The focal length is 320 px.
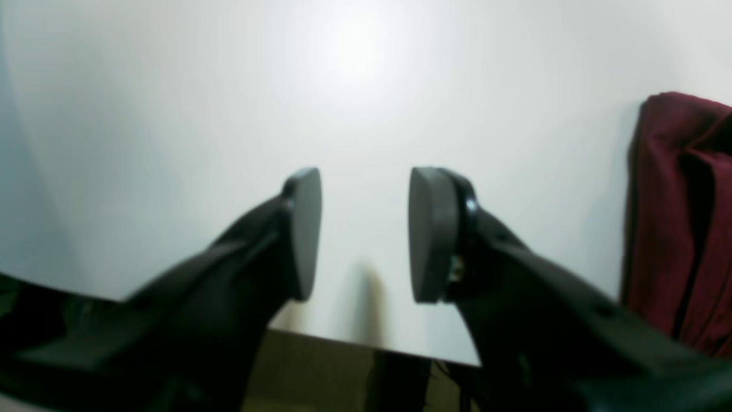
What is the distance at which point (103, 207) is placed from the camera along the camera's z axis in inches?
6.37

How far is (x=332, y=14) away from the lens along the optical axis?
6.97 inches

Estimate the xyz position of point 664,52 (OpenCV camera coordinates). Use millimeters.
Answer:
(191, -98, 198)

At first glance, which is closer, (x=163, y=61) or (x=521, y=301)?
(x=521, y=301)

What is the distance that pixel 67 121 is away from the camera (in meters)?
0.161

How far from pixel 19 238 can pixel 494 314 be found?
21.9 centimetres

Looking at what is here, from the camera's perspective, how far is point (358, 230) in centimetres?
17.5

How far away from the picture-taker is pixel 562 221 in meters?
0.186

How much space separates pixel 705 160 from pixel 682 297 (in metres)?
0.077

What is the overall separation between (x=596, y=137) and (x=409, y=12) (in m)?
0.134

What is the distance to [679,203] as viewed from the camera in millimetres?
170

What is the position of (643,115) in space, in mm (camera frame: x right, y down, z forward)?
(168, -55, 189)

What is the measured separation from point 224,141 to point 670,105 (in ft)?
0.816

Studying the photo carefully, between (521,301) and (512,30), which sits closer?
(521,301)

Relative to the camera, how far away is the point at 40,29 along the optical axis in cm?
16.1

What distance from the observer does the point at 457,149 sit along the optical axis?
0.182 metres

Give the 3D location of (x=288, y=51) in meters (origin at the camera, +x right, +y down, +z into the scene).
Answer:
(-0.042, -0.084, 0.174)

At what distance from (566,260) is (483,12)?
0.506ft

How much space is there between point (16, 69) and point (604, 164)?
32.6 cm

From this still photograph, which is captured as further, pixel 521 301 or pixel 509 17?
pixel 509 17

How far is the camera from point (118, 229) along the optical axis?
16.2 cm
